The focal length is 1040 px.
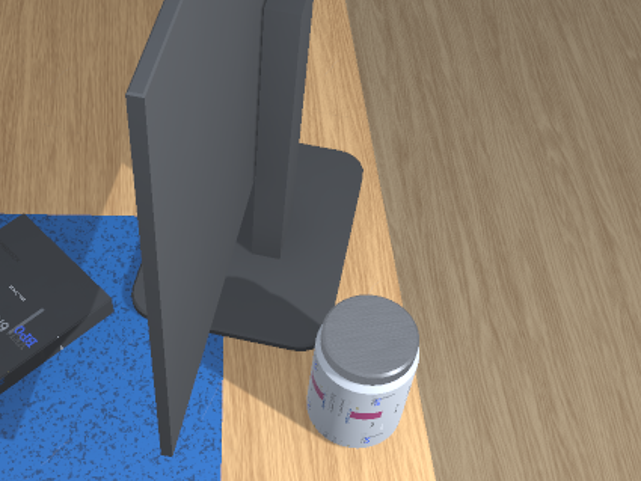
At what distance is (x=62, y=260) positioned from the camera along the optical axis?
2.847 feet

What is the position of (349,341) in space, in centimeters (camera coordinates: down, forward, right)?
(7.1, 73.5, 2.0)

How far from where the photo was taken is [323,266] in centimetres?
90.0

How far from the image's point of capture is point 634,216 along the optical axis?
1949 millimetres

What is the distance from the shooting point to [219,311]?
86.3 cm

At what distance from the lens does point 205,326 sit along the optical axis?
0.716 metres

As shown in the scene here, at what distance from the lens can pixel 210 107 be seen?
56.7cm

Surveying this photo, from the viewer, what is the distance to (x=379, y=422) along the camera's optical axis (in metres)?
0.775

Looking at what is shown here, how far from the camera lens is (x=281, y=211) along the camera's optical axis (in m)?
0.848

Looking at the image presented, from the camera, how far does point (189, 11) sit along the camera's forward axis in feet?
1.530

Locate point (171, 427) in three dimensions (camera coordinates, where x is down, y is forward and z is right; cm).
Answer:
(11.8, 64.8, -9.4)

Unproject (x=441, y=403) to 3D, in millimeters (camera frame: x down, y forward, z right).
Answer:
(262, 1682, 193)
